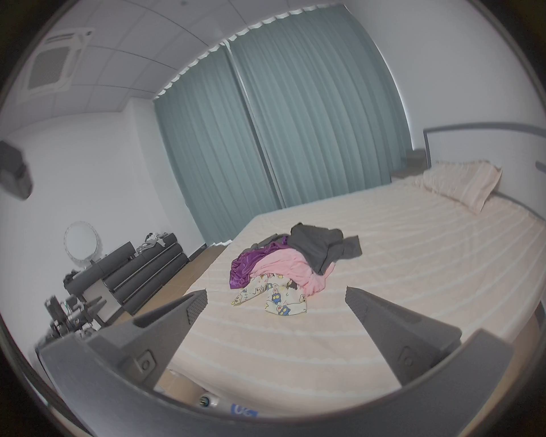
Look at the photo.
Estimate the distance from the camera to pixel 402,250. Tell me briefly. Answer: 0.44 m from the camera.
I want to know how far pixel 304,174 is from the camera. Tell me briefly. Answer: Around 1.66 m.
Along the viewing direction, how far away is pixel 377,256? Tell me briefly. Answer: 0.48 m.
